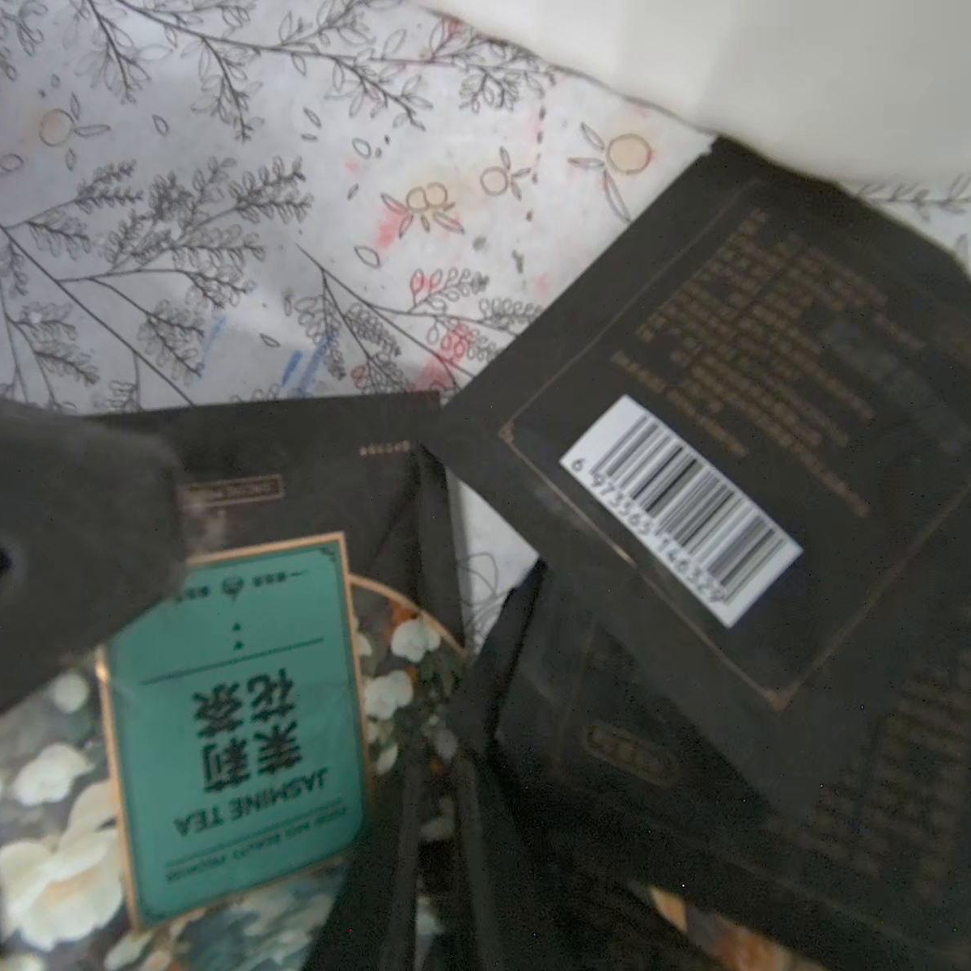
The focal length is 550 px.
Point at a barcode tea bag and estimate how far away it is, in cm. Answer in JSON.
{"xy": [769, 422], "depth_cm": 9.0}
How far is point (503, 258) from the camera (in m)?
0.11
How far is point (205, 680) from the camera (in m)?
0.08
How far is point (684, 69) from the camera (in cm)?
9.4
